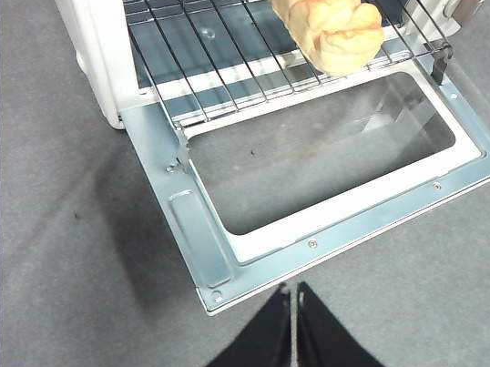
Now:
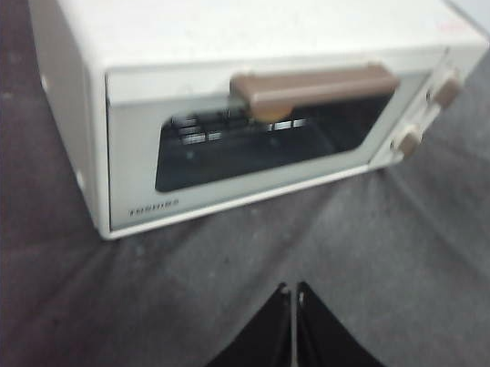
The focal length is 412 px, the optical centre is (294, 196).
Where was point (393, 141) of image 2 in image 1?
[446, 7]
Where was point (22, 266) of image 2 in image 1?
[37, 160]
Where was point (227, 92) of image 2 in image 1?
out of view
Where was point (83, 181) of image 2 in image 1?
[84, 65]
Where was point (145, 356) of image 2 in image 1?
[170, 249]
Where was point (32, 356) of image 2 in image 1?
[56, 249]
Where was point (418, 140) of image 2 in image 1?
[478, 4]
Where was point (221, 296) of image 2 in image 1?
[247, 190]
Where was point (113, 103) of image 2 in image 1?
out of view
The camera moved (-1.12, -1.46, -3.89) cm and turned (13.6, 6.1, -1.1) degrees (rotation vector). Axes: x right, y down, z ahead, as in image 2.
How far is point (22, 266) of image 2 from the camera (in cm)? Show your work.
Same point in image 1: (37, 160)
Lens distortion: small
Corrected for the turn = (37, 160) rotated by (-13.6, -6.1, 1.1) degrees = (-31, 254)
Parallax in x = -31 - 22 = -53 px
Pixels from centre = -31 - 294 = -325 px
Depth = (focal length × move right - pixels from centre × move ahead) / parallax = (412 × (-1.12) - (-325) × (-3.89)) / (-53) = (-461.44 - 1264.25) / (-53) = -1725.69 / (-53) = 32.6 cm
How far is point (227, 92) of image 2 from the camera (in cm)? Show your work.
Same point in image 1: out of view, so can't triangulate
Depth by eye ≈ 27.6 cm
